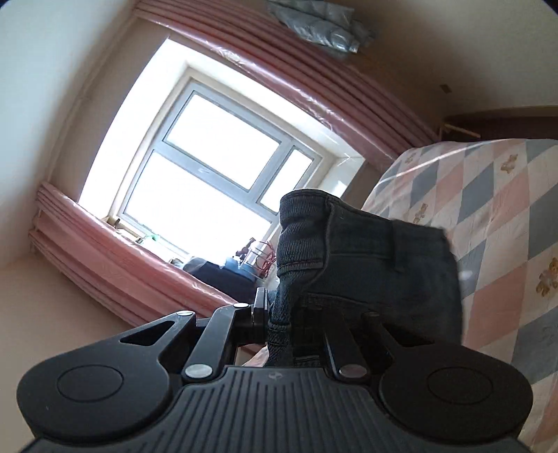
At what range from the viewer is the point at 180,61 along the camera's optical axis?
78.54 inches

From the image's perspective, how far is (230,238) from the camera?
2677 millimetres

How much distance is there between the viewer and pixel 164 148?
245.9cm

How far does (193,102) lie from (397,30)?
2089 millimetres

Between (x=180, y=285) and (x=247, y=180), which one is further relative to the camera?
(x=247, y=180)

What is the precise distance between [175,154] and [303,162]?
134.2cm

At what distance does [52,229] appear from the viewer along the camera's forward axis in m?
1.62

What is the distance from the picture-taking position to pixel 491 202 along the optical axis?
48.3 cm

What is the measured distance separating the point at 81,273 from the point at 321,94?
92.48 inches

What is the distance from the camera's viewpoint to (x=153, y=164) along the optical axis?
2449 millimetres

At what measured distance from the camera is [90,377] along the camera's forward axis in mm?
44

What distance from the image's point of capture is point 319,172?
2.52 m

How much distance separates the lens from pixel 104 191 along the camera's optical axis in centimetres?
207.8

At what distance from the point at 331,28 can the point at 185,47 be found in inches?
45.17

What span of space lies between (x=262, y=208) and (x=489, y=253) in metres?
2.36

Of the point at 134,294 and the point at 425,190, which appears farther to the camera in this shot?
the point at 134,294

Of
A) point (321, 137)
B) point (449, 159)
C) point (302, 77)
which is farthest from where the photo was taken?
point (321, 137)

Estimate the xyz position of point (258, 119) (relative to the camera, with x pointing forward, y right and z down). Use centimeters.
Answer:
(245.6, -17.2, -115.8)

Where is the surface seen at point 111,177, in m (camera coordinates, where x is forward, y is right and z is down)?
(2.083, -1.570, -0.533)

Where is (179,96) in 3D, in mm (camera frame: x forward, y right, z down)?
(2344, -1012, -1449)

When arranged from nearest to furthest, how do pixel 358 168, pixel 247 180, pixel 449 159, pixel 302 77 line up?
pixel 449 159 → pixel 302 77 → pixel 358 168 → pixel 247 180

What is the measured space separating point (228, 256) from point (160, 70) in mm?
1870

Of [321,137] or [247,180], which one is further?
[247,180]
